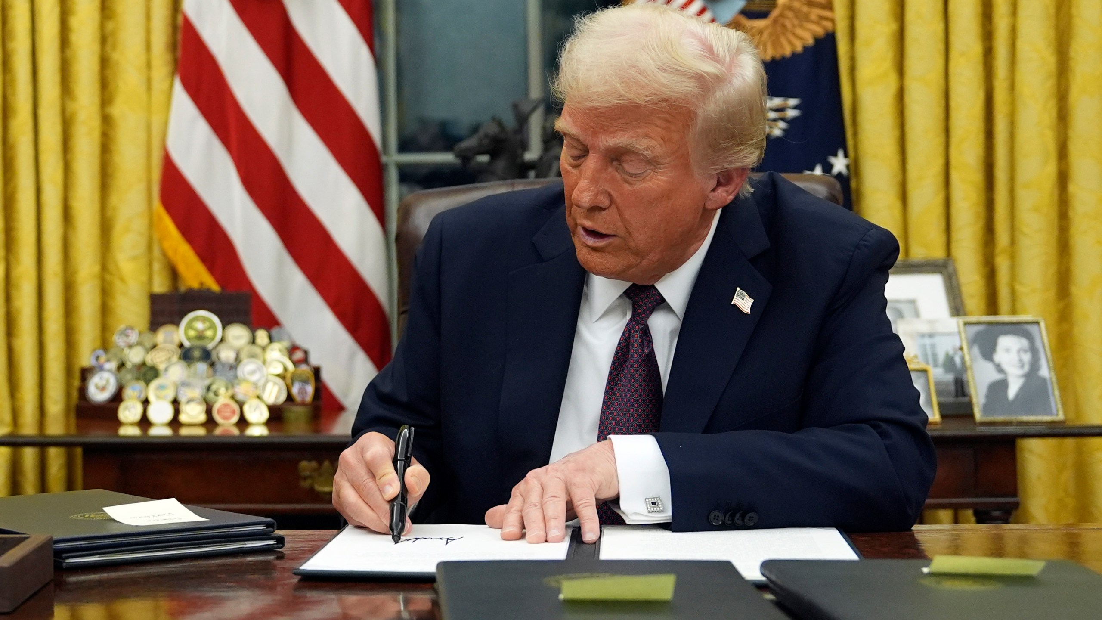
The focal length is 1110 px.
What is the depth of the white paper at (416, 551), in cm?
114.6
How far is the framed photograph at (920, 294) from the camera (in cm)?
291.2
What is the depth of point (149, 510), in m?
1.255
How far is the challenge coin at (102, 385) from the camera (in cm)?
285.4
